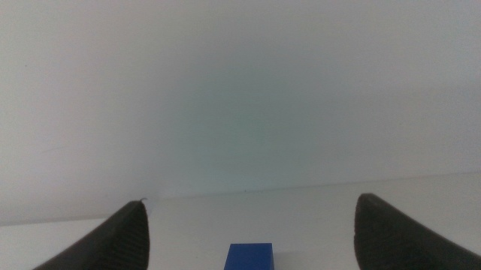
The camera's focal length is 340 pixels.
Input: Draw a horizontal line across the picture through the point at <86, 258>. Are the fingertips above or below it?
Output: above
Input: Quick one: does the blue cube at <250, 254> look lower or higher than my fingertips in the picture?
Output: lower
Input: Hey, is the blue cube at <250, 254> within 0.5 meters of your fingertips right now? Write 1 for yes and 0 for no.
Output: 1
